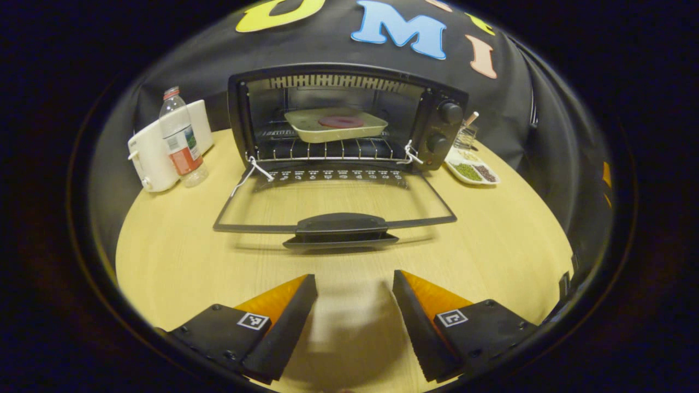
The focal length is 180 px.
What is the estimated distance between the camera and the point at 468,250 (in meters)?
0.200

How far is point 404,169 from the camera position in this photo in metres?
0.298

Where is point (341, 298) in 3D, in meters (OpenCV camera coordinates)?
(-0.008, 0.115, 0.151)

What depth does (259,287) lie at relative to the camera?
14.8 centimetres

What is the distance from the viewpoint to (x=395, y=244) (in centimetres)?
20.7

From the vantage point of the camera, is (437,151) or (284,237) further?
(437,151)

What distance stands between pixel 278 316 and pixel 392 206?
21.3cm

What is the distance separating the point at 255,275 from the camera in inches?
6.20

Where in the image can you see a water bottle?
(180,136)

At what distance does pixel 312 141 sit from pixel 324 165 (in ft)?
0.174

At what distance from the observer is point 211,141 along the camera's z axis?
352mm

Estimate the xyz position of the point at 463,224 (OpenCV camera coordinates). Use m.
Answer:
(0.185, 0.046, 0.237)

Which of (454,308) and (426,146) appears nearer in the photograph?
(454,308)

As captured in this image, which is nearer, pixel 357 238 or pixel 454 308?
pixel 454 308

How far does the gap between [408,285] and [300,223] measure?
0.118m

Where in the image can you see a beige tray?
(336,124)

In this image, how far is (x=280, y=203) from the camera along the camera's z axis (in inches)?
9.43

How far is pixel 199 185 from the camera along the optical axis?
0.869 feet

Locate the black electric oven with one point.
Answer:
[349, 82]

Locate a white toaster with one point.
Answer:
[155,153]

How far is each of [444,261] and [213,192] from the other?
39.7 cm
